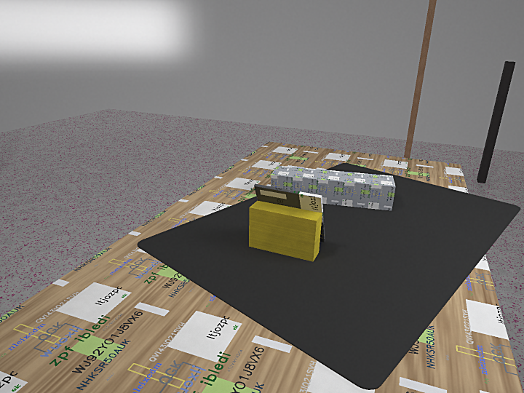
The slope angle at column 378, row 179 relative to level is 0 degrees.
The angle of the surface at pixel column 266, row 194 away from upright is 28 degrees.
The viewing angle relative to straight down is 68 degrees.
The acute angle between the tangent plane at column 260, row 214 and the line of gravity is 0 degrees.
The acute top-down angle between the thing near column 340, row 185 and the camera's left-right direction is 12 degrees.
